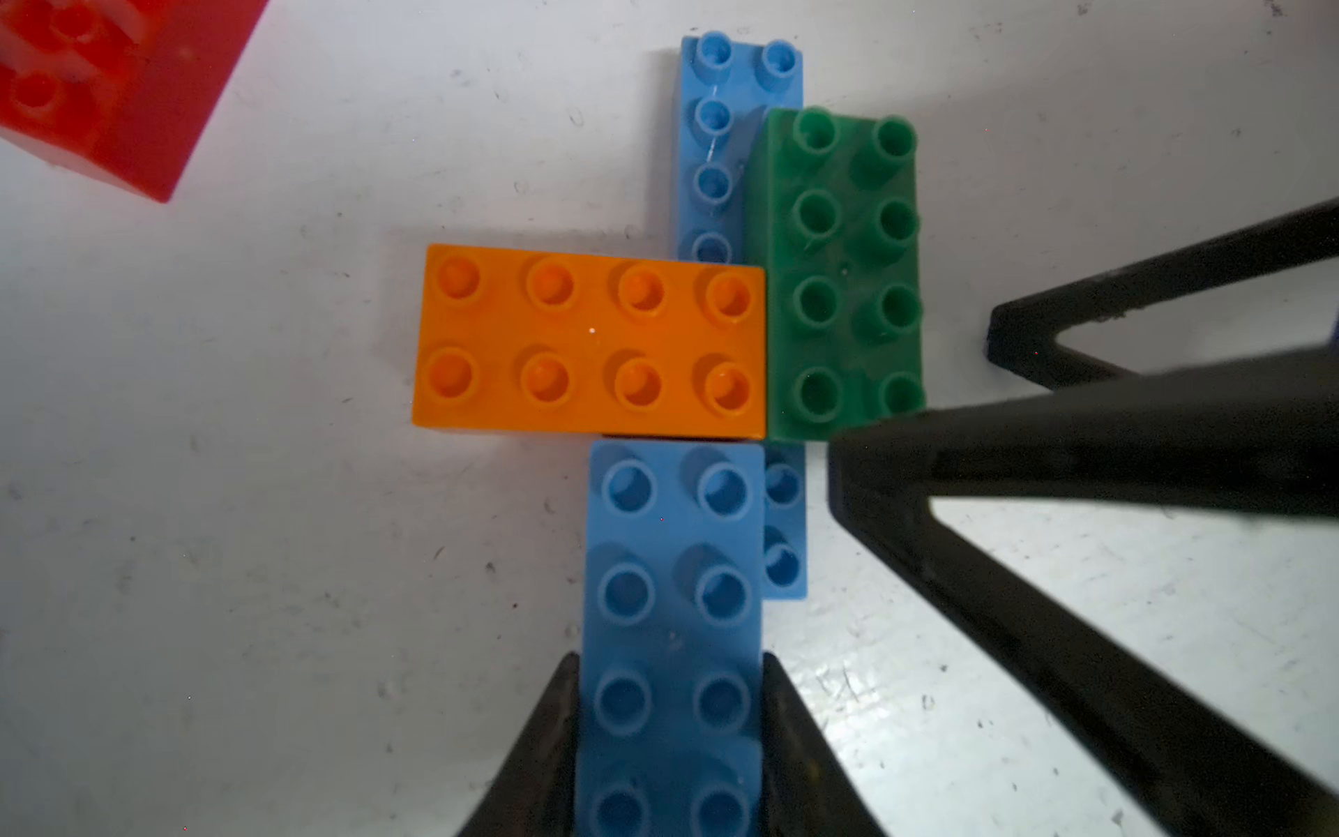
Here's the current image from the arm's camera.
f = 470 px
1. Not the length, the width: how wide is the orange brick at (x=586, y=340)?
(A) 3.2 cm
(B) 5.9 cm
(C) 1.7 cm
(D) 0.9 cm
A
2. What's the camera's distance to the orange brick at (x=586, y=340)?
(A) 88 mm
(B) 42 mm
A
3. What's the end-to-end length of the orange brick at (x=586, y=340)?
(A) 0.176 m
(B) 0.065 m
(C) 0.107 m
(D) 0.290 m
B
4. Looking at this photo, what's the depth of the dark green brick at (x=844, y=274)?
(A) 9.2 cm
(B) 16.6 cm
A
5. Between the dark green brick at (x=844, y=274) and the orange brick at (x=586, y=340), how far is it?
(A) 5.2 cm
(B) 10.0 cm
A
